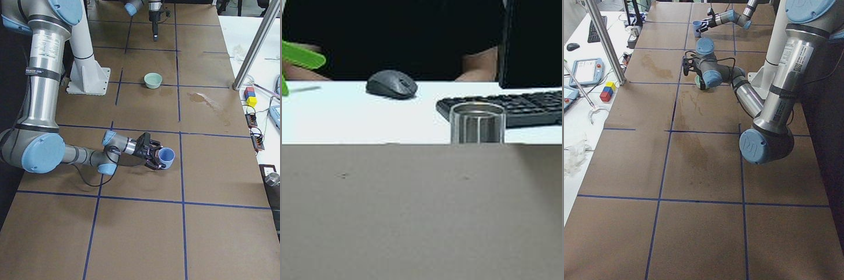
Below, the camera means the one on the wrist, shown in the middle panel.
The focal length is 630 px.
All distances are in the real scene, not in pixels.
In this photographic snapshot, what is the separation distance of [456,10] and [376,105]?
33.1 centimetres

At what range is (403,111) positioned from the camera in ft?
3.559

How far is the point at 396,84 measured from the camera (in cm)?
117.5

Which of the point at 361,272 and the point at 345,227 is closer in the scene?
the point at 361,272

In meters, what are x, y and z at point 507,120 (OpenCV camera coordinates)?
(0.135, -0.031, 0.999)

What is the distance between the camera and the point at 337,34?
1.329 m

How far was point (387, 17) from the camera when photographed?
1321 millimetres

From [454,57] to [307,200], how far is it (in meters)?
0.907

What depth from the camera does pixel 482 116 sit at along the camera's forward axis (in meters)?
0.644

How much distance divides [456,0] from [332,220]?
953mm

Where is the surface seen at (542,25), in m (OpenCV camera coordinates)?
(0.124, -0.117, 0.662)

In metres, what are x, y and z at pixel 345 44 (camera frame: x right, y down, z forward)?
(-0.154, -0.193, 1.331)

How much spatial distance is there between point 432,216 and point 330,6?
0.942 m

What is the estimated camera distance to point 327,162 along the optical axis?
565 mm

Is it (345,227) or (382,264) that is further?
(345,227)

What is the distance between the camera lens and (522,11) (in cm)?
64.9

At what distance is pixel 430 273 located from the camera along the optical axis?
0.380m

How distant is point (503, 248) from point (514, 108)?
646mm

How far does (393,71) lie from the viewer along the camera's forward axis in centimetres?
120.7

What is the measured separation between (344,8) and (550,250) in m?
1.002
